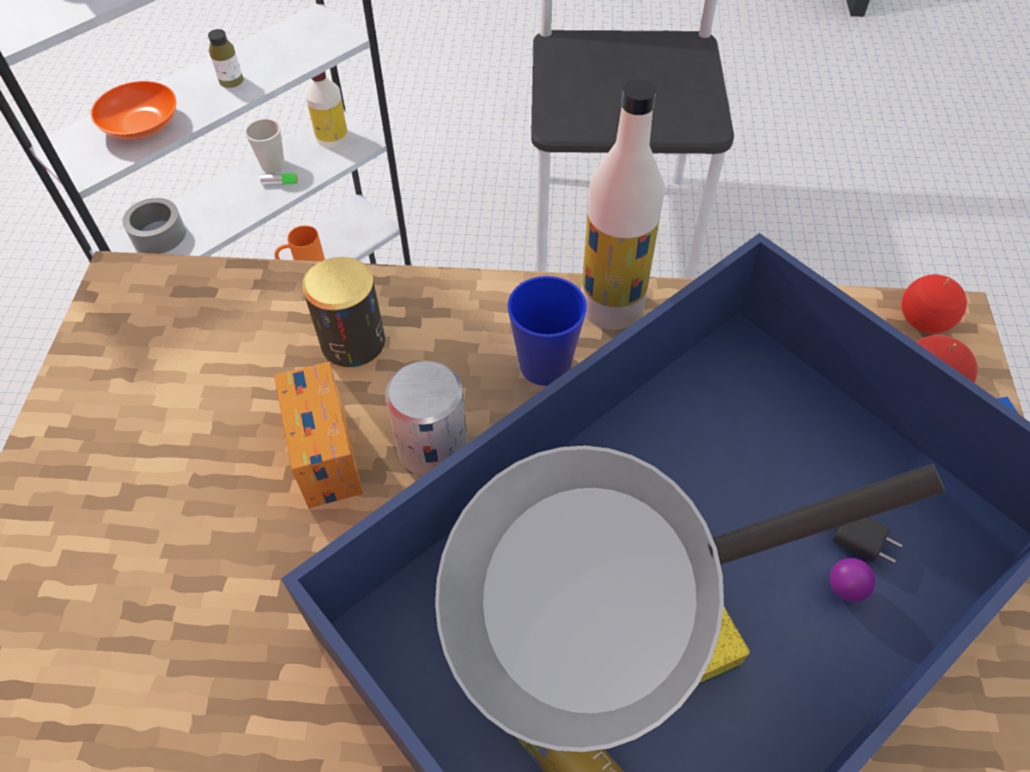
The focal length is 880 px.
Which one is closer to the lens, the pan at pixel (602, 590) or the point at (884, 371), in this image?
the pan at pixel (602, 590)
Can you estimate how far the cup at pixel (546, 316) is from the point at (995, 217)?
approx. 193.8 cm
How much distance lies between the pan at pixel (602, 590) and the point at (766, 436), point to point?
approx. 30.0 cm
